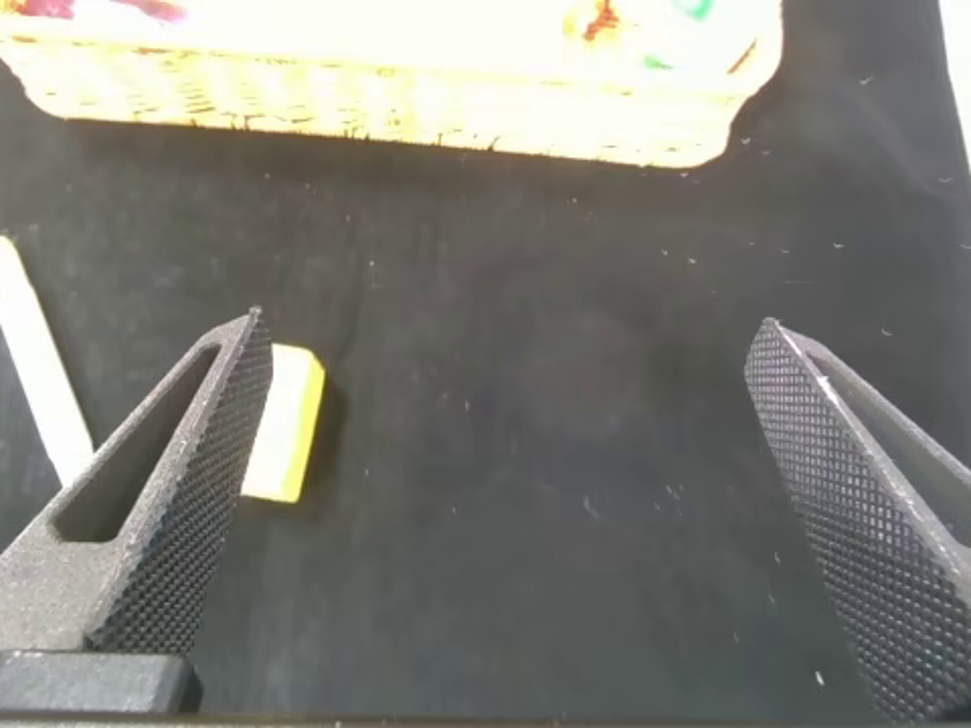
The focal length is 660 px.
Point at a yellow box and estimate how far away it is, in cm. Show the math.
Location: (282, 421)
Opposite edges: (270, 501), (302, 348)
Apparent size = √((302 - 270)² + (501 - 348)²) = 156 px
Real size ≈ 7.0 cm
Distance from the camera = focal length × real size / apparent size = 660 × 7.0 / 156 = 29.6 cm
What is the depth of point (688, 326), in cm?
33.7
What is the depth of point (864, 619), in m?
0.090
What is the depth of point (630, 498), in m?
0.314
